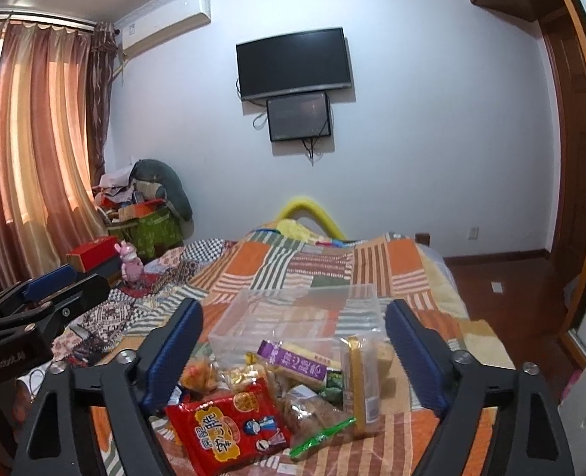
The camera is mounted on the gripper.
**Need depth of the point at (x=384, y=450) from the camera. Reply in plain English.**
Looking through the camera, the point at (x=384, y=450) is about 0.7 feet away.

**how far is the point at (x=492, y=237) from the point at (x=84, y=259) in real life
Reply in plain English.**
The segment joining the point at (x=84, y=259) and the point at (x=492, y=237) has a length of 8.5 feet.

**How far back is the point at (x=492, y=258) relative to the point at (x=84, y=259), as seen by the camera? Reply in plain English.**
The depth offset of the point at (x=492, y=258) relative to the point at (x=84, y=259) is 2.3 feet.

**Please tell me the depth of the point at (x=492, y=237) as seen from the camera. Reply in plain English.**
The point at (x=492, y=237) has a depth from the camera of 5.3 feet.

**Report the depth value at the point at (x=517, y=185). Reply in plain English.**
The camera is separated from the point at (x=517, y=185) by 4.7 feet.

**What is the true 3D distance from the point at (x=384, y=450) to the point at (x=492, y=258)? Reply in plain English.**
In the real scene, the point at (x=384, y=450) and the point at (x=492, y=258) are separated by 6.8 feet, point to point.

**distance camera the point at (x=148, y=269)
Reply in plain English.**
The distance between the lens and the point at (x=148, y=269) is 4.0 feet.

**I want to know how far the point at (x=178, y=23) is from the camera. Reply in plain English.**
The camera sees the point at (x=178, y=23) at a depth of 4.6 feet.

